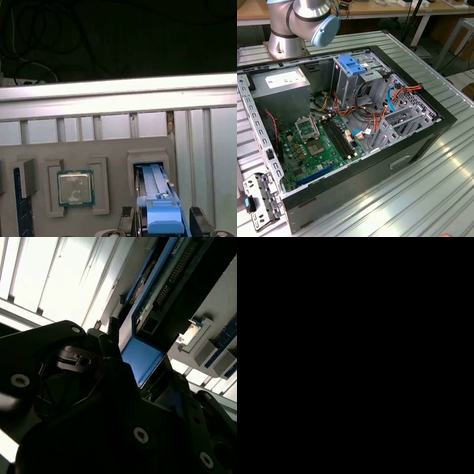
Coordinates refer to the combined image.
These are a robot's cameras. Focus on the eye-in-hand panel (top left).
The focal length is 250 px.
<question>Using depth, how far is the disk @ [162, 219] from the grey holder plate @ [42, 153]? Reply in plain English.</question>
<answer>I'd say 18.9 centimetres.</answer>
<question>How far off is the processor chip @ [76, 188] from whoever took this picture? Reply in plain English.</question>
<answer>It's roughly 25.5 centimetres from the lens.</answer>
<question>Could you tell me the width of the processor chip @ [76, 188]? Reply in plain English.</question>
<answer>That'd be about 3.6 centimetres.</answer>
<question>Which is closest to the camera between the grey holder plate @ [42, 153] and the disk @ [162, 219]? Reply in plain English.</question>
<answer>The disk sits closer.</answer>
